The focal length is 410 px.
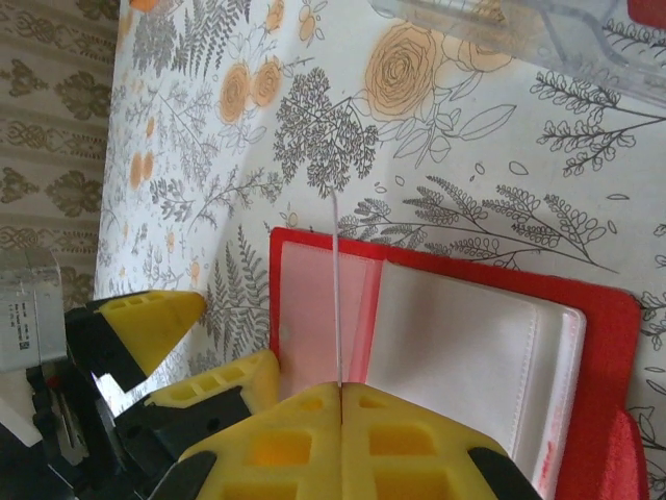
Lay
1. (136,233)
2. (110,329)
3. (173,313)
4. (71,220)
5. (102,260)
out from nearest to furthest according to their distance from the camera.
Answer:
(110,329) → (173,313) → (136,233) → (102,260) → (71,220)

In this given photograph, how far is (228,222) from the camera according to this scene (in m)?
0.27

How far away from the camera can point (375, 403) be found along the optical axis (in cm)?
8.0

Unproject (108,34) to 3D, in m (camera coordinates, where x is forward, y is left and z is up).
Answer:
(0.589, 0.333, 0.314)

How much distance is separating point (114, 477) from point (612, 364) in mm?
187

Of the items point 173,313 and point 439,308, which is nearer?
point 439,308

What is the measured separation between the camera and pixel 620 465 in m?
0.10

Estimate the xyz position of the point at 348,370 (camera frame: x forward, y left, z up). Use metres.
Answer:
(0.171, -0.005, -0.051)

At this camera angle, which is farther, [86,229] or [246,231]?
[86,229]

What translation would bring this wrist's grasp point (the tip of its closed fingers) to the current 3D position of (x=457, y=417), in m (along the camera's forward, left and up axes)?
(0.040, -0.039, -0.020)

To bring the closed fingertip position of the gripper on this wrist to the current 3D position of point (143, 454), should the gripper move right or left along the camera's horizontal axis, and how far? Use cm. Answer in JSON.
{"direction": "left", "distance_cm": 7.5}

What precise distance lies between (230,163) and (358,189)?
126 millimetres

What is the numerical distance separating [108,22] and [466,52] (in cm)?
63.9

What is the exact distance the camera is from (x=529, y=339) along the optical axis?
0.11 m

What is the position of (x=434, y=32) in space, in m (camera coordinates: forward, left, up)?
(0.154, -0.038, 0.083)

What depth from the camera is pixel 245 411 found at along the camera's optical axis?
0.18m

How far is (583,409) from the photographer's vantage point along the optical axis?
0.11m

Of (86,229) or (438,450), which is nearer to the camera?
(438,450)

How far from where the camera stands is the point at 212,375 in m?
0.19

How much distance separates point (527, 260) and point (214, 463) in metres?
0.10

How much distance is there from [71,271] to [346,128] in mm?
577

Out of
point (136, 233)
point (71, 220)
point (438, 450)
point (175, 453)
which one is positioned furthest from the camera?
point (71, 220)

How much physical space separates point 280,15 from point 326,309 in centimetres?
17.4

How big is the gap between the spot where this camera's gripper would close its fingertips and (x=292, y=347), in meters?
0.11

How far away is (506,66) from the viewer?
0.433ft

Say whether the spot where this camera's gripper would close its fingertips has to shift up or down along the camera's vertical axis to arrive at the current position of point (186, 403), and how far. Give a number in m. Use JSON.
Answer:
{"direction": "down", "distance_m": 0.028}

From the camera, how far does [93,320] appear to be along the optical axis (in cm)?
24.2
